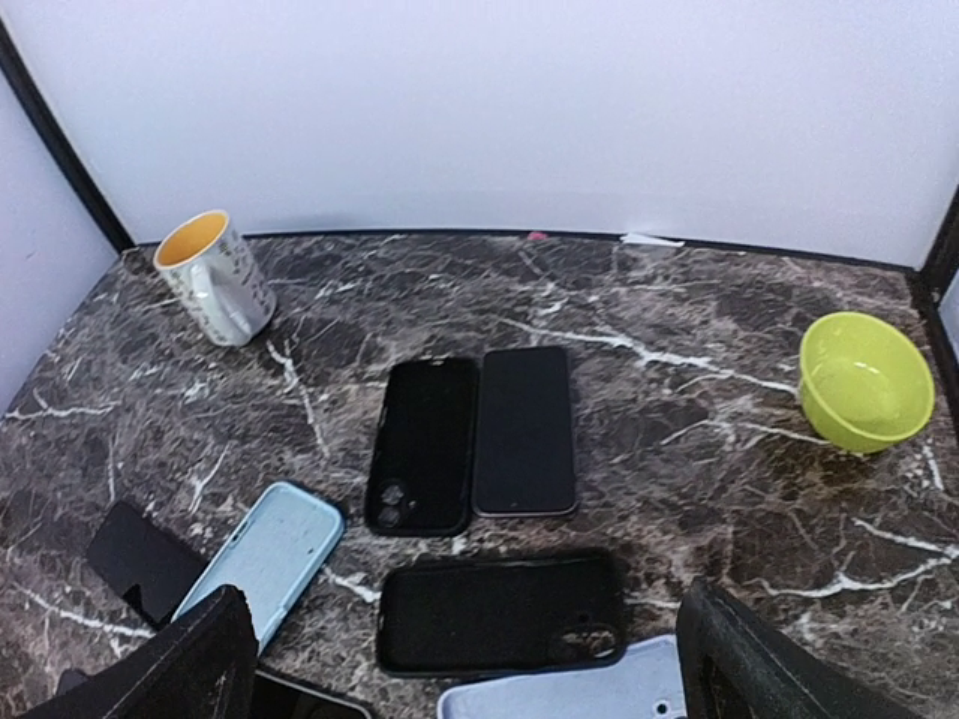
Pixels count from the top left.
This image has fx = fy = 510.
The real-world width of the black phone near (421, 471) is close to 7 cm.
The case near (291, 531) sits 35 cm from the camera.
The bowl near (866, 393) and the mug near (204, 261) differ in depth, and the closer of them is the bowl.
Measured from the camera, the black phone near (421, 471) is 36 cm away.
